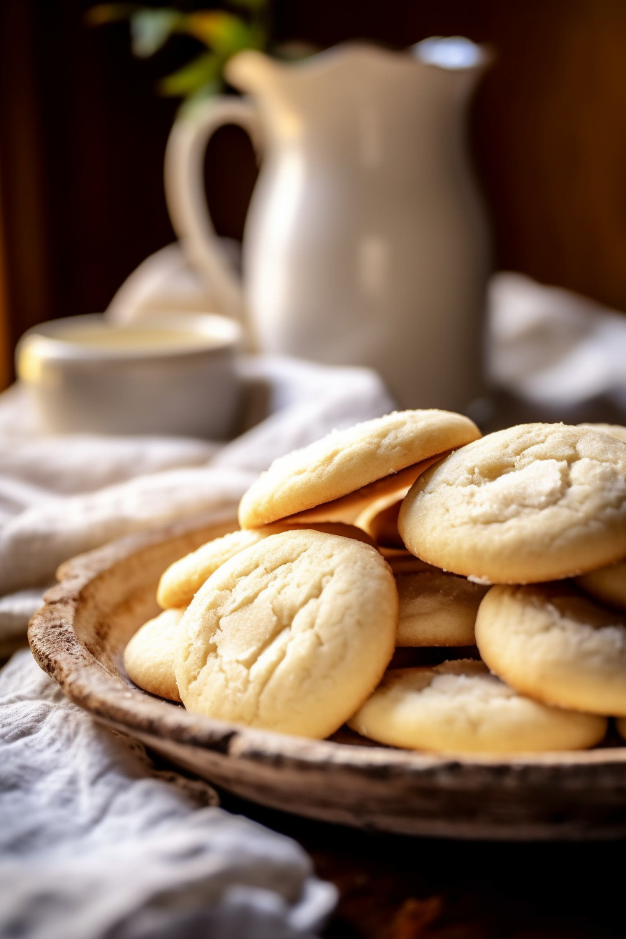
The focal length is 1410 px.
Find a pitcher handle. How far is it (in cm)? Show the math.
Location: (194, 193)
Opposite edges: (204, 105), (223, 311)
Size in the image = √((223 - 204)² + (311 - 105)²) = 207 px
Real size ≈ 11.8 cm
Depth = focal length × real size / size in the image = 1410 × 11.8 / 207 = 80.4 cm
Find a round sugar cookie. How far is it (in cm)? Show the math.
Location: (468, 714)
Opposite edges: (365, 702), (606, 731)
Size in the image = √((606 - 365)² + (731 - 702)²) = 243 px
Real size ≈ 7.7 cm
Depth = focal length × real size / size in the image = 1410 × 7.7 / 243 = 44.7 cm
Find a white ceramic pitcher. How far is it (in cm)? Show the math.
Location: (351, 212)
Opposite edges: (297, 63), (424, 404)
Size in the image = √((424 - 297)² + (404 - 63)²) = 364 px
Real size ≈ 19.3 cm
Depth = focal length × real size / size in the image = 1410 × 19.3 / 364 = 74.8 cm
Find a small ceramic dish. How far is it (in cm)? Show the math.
Location: (134, 374)
Opposite edges: (18, 371), (237, 379)
Size in the image = √((237 - 18)² + (379 - 371)²) = 219 px
Real size ≈ 11.3 cm
Depth = focal length × real size / size in the image = 1410 × 11.3 / 219 = 72.8 cm
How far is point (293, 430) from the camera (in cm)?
67.8
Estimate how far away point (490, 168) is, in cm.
97.4
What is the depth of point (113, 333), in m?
0.797
